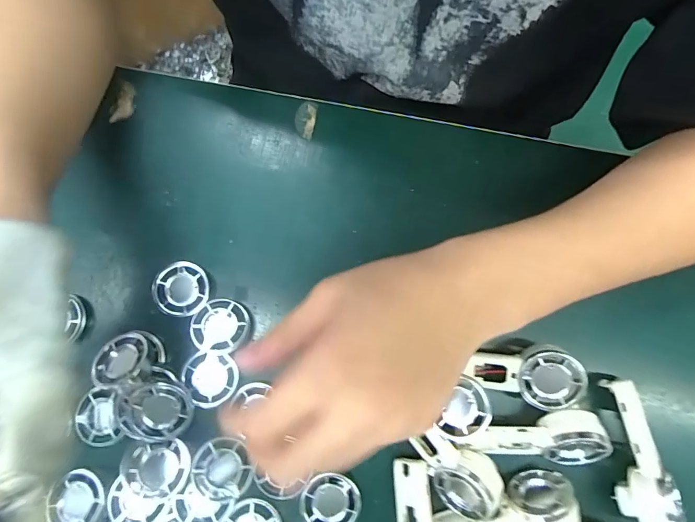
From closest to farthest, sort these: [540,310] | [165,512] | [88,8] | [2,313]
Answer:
[2,313] → [540,310] → [165,512] → [88,8]

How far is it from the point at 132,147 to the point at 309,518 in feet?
0.988

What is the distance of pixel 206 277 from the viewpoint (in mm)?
292

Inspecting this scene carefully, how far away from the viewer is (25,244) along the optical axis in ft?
0.596

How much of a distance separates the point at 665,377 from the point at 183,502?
0.344 m

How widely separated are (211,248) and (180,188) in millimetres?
55

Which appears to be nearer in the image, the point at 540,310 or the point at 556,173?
the point at 540,310

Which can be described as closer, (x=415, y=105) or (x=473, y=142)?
(x=473, y=142)

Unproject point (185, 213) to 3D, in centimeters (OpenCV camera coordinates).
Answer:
(-12.4, -3.6, 30.7)

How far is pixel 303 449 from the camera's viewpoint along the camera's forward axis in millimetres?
176

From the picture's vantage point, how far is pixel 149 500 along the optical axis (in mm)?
259

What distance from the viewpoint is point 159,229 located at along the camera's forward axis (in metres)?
0.309

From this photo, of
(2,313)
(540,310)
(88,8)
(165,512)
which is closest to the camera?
(2,313)

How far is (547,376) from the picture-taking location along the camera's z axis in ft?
0.848

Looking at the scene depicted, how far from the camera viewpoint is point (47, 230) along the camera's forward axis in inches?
7.48

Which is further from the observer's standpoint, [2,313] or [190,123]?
[190,123]

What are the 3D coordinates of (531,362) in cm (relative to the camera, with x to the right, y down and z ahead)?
(11.9, 6.6, 26.0)

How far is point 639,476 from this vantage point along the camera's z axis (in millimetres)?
252

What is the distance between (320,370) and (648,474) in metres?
0.230

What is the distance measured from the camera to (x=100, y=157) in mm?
320

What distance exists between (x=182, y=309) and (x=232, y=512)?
13.9 cm

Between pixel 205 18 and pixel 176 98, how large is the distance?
3.456 ft

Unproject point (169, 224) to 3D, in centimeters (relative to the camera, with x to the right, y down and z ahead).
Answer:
(-13.6, -2.8, 30.7)
